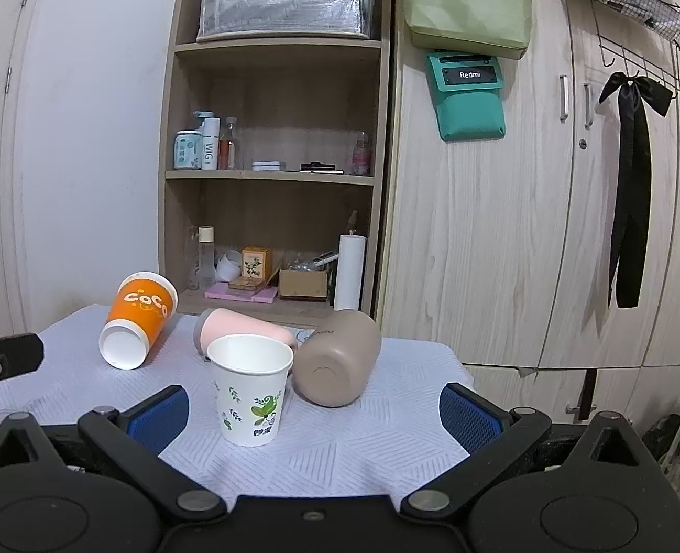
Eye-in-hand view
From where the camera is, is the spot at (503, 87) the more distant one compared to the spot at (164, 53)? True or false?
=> false
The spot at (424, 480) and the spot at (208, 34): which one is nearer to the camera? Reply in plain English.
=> Pretty sure it's the spot at (424, 480).
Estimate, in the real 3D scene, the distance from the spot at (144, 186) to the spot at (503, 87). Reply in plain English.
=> Approximately 104.9cm.
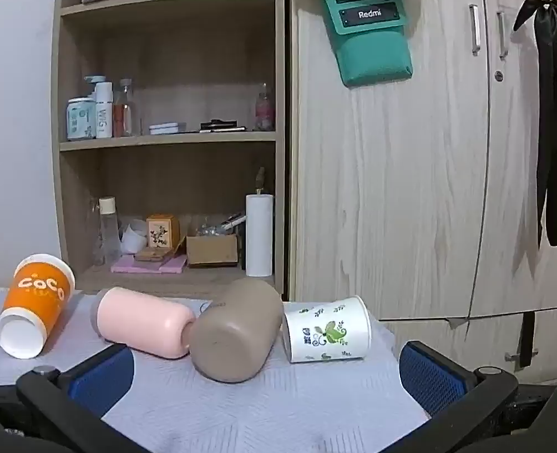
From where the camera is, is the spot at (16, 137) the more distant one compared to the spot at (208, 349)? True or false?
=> true
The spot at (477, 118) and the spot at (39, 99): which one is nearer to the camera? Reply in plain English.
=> Pretty sure it's the spot at (477, 118).
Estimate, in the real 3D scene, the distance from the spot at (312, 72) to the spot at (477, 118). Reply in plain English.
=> Approximately 32.7cm.
